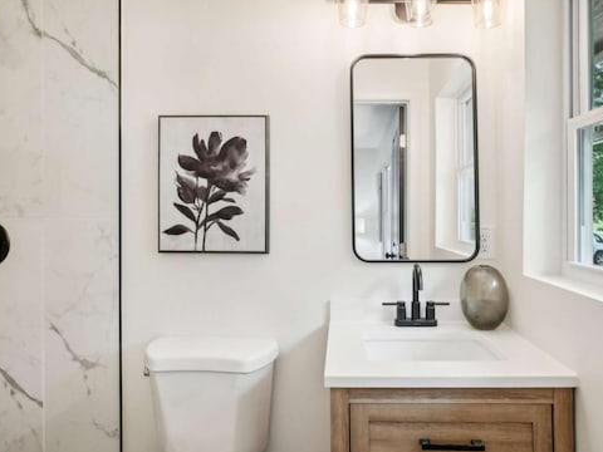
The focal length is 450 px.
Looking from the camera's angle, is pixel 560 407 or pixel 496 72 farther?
pixel 496 72

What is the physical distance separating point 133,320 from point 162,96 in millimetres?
862

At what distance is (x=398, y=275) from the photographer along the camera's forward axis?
1674 mm

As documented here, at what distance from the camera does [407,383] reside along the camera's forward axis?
1.13 meters

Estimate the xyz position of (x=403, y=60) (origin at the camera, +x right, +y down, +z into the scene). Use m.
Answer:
(0.38, -0.62, 1.64)

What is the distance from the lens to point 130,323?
5.77 ft

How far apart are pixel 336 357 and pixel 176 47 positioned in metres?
1.28

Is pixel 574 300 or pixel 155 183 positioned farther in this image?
pixel 155 183

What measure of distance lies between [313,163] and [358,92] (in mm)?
316

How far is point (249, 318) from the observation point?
1719 millimetres

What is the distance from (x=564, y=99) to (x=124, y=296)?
5.51ft

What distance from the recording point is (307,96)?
5.53 feet

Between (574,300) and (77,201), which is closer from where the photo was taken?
(574,300)

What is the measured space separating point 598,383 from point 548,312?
0.92 feet

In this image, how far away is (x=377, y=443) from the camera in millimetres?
1145

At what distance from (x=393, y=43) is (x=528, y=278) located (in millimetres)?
971

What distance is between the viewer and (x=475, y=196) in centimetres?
162

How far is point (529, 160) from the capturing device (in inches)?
53.0

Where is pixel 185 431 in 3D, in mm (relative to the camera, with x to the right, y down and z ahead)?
(-383, 683, 1536)

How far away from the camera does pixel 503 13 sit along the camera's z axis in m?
1.50

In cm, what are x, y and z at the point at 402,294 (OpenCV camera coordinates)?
(38, 26, 168)
